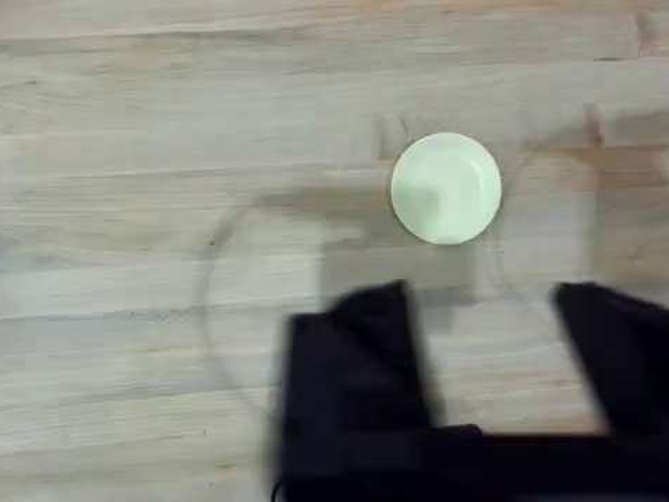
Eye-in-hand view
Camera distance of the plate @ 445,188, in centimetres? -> roughly 52.2 centimetres
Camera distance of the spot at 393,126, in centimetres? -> roughly 52.4 centimetres
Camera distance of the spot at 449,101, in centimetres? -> roughly 52.3 centimetres
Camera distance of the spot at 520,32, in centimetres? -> roughly 51.9 centimetres
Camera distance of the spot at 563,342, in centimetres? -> roughly 53.1 centimetres
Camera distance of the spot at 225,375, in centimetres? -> roughly 53.6 centimetres
